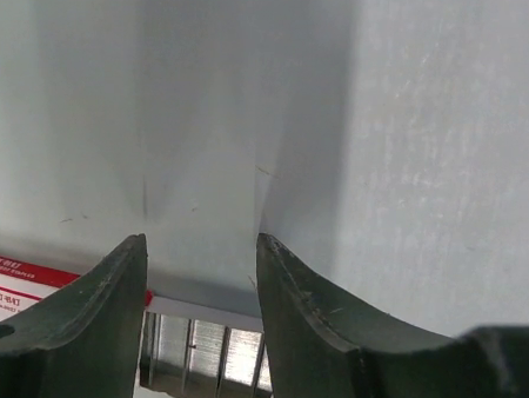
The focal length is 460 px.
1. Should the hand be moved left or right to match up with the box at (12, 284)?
left
